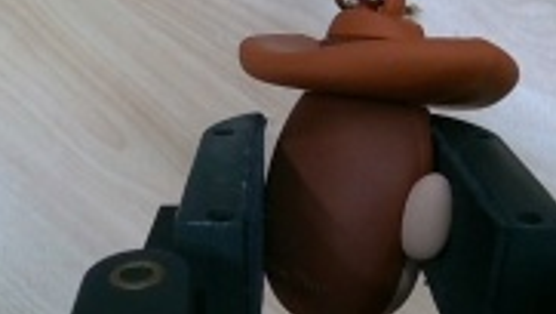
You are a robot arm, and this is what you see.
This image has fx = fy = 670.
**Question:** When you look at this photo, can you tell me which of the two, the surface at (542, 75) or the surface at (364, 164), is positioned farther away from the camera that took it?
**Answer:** surface at (542, 75)

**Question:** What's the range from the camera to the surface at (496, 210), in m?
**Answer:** 0.076

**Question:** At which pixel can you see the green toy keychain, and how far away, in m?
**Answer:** No green toy keychain in view.

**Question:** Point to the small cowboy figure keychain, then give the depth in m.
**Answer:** (354, 195), 0.087 meters

